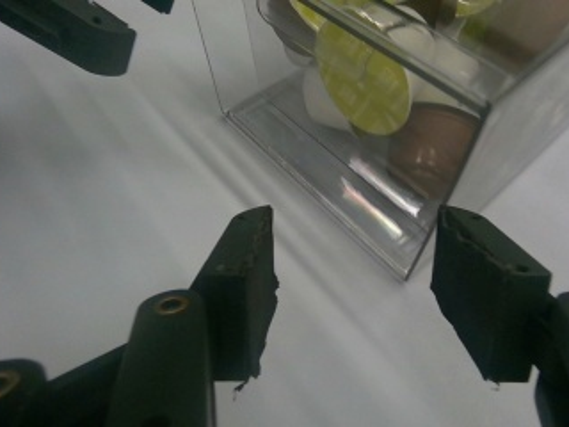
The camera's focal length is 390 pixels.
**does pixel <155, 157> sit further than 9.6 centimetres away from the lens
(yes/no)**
yes

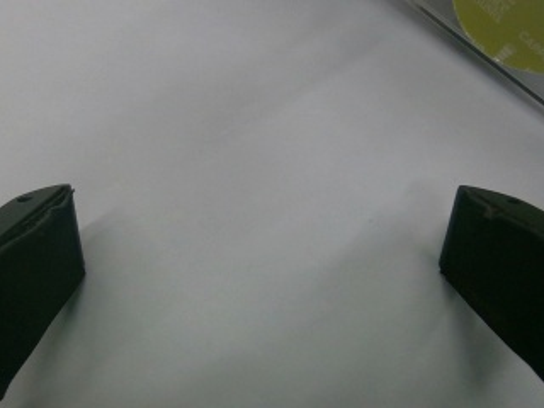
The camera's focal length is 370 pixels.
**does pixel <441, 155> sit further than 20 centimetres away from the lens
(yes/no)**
no

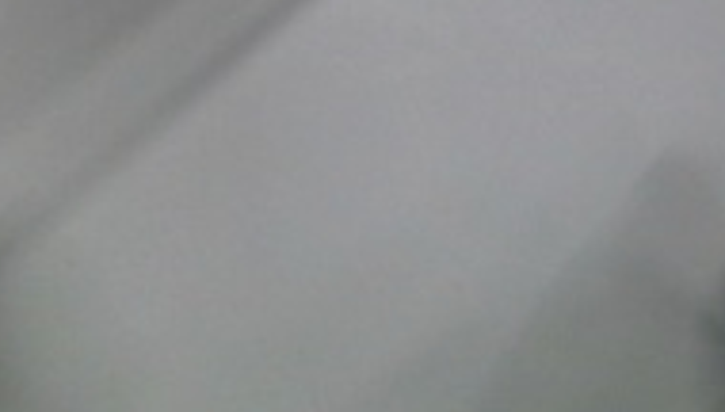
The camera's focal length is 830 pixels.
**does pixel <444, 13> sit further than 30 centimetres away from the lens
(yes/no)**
no

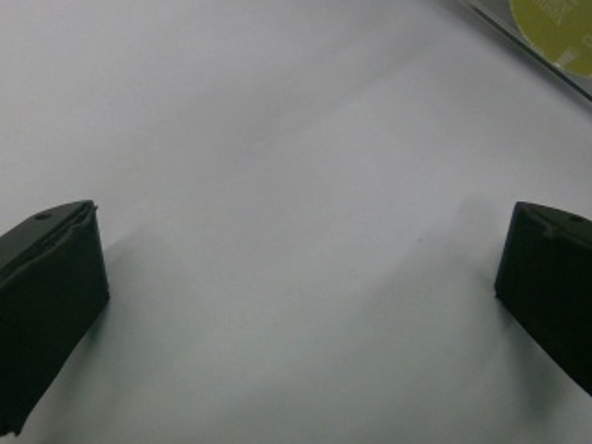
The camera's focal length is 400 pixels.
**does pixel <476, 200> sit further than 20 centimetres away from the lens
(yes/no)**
no

